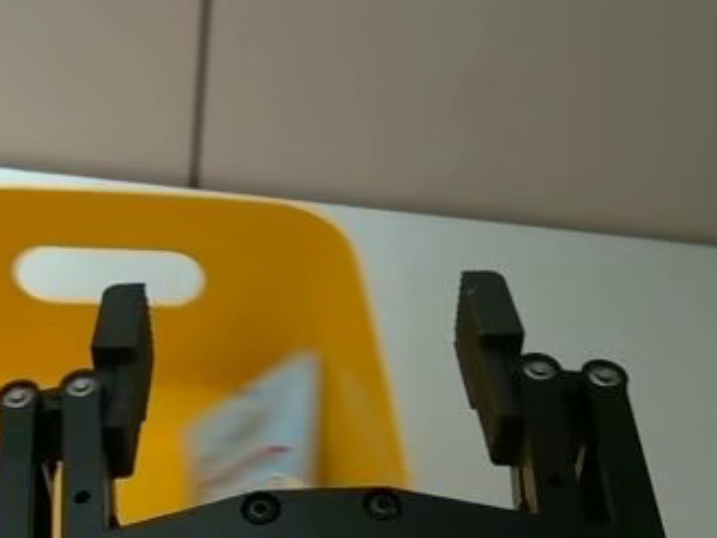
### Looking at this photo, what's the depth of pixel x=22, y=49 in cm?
49.2

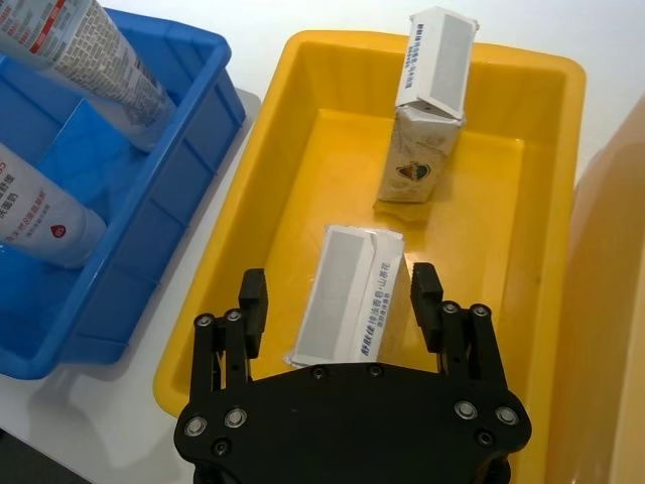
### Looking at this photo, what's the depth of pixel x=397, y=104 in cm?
19.1

